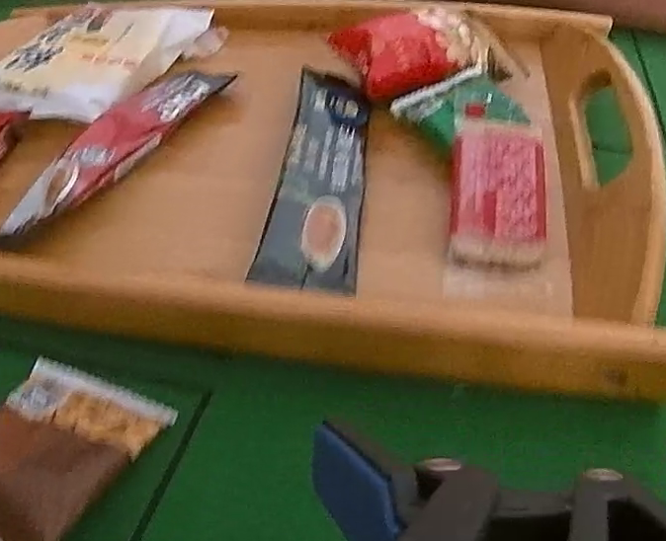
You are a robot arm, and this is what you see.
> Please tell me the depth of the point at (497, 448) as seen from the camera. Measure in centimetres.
21.1 cm, roughly.
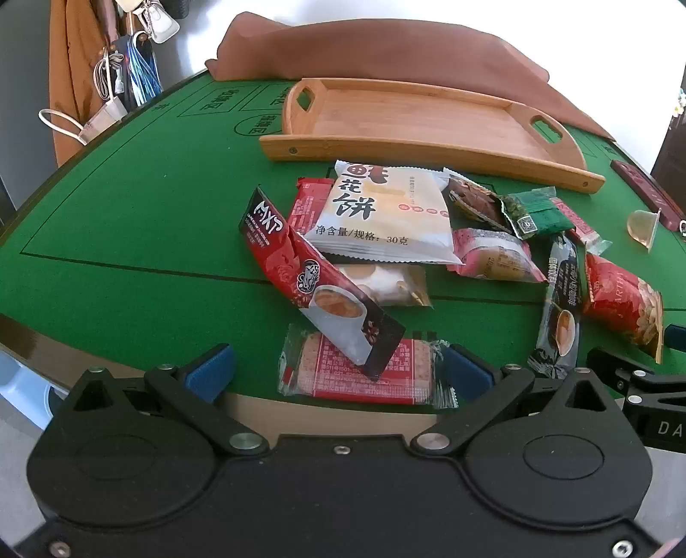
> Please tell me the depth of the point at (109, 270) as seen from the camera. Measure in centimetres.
19.6 cm, roughly.
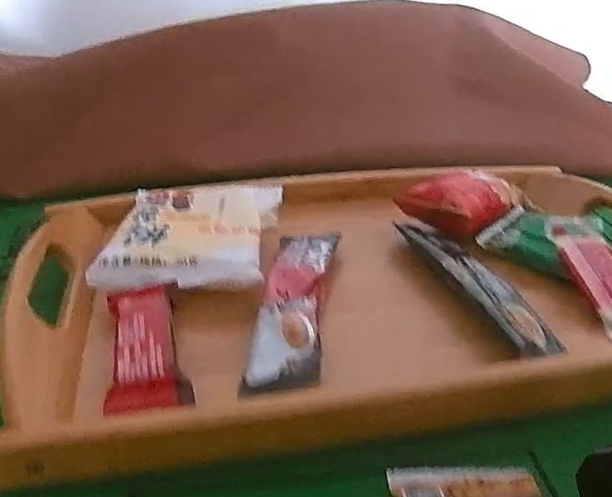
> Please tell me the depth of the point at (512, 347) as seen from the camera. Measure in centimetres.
28.7 cm, roughly.
